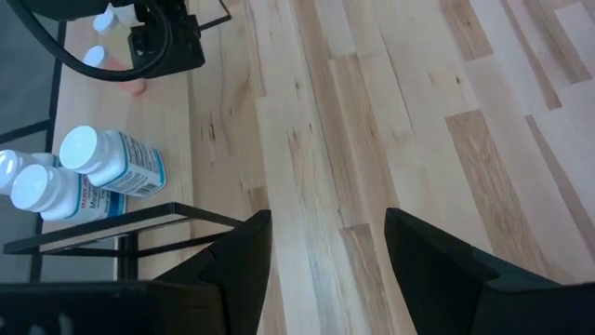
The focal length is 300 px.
Shift needed to aim at the small bottle located at (98, 59), excluding any forward motion? -> left 22.0 cm; up 5.8 cm
The white-capped medicine bottle located at (54, 192): still ahead of the fingertips after they advance 29 cm in the direction they face? -> no
Is the target, the white-capped medicine bottle located at (54, 192), left or right of where the fingers are? -> left
